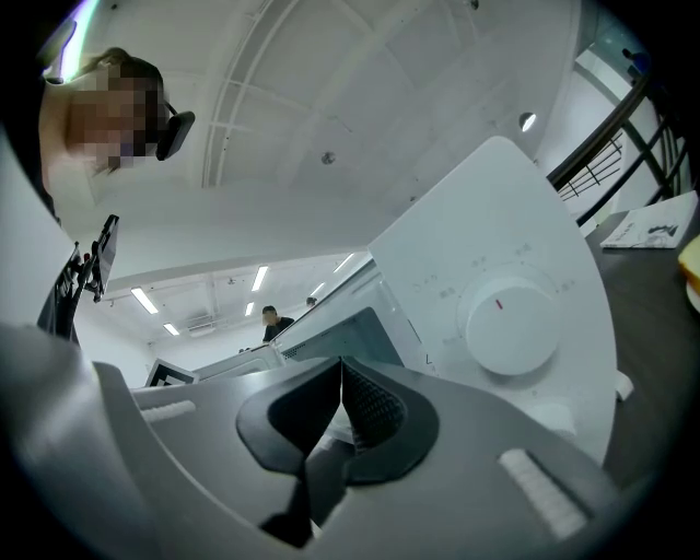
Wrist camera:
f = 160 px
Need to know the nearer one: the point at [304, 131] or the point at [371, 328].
The point at [371, 328].
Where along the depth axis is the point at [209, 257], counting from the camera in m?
1.55 m.
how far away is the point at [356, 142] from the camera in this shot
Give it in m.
2.44 m.
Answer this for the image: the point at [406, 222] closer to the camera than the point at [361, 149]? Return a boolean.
True
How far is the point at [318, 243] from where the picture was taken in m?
2.67 m.
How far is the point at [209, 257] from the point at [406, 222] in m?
2.15 m.
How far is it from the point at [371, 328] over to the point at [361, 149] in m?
3.31 m.
